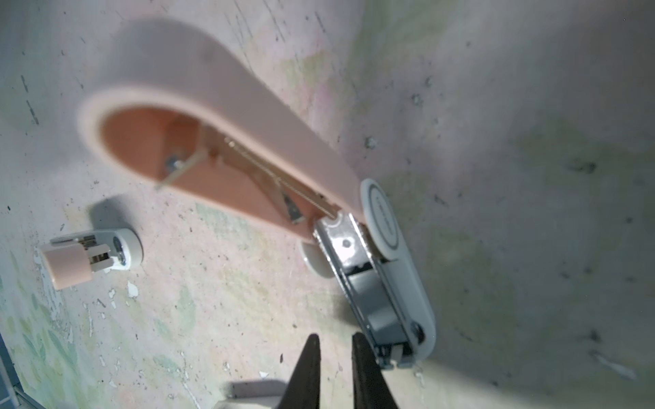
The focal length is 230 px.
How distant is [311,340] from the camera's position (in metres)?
0.09

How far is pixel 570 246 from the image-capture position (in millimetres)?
68

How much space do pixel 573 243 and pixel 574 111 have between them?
0.04 m

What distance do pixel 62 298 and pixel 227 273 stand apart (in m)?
0.26

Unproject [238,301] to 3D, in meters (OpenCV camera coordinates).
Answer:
(-0.054, 0.047, 0.132)

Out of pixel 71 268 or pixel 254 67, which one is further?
pixel 71 268

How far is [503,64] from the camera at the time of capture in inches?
2.60

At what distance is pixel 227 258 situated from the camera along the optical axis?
5.08 inches

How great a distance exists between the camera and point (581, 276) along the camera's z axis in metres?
0.07

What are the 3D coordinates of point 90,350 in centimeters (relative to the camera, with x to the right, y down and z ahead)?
(-25.9, 13.5, 24.5)

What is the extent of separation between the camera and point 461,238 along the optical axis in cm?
7.9

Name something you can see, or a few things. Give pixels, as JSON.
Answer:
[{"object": "stapler", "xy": [283, 198]}]

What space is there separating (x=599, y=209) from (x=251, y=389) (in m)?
0.18

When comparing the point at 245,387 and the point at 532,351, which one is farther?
the point at 245,387

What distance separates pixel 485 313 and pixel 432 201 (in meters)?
0.04

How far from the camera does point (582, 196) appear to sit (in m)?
0.07

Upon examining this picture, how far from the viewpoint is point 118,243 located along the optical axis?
0.515 feet

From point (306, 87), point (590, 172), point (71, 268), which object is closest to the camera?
point (590, 172)
